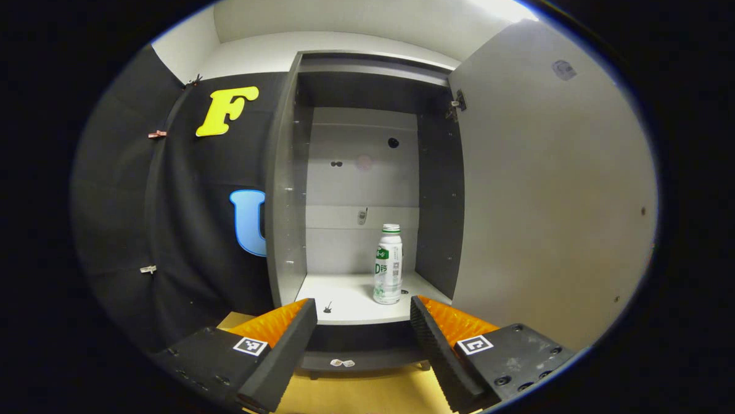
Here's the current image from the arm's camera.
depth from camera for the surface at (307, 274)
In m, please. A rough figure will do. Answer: I'd estimate 0.56 meters.
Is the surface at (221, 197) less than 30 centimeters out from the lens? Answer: Nope
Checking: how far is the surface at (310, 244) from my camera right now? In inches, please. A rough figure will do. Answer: Depth: 22 inches.
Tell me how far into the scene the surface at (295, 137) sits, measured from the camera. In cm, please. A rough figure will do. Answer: It's about 39 centimeters away.
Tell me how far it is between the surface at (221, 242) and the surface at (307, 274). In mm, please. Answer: It comes to 420 millimeters.
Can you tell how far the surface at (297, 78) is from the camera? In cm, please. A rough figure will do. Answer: It's 32 centimeters away.
